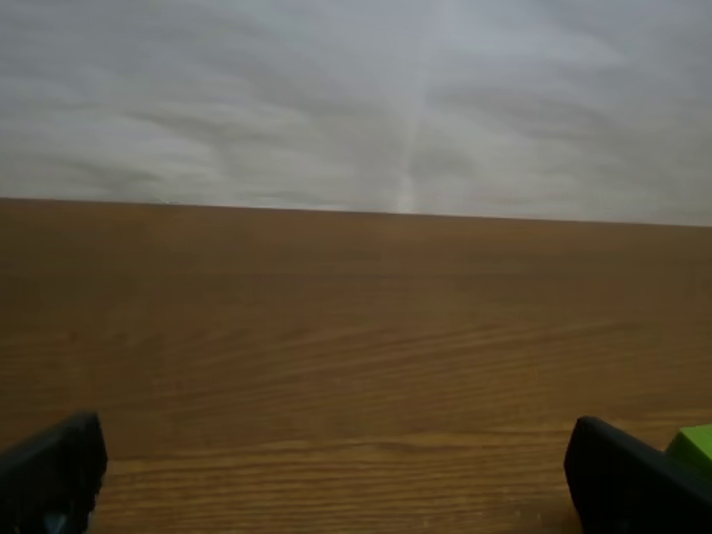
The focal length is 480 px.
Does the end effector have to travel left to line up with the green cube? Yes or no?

No

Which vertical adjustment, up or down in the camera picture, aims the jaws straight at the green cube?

For the jaws to point directly at the green cube, the camera frame direction is down.

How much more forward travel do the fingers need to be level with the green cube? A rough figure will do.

Along the gripper's pointing direction, the green cube lies ahead of the fingertips by 10 centimetres.

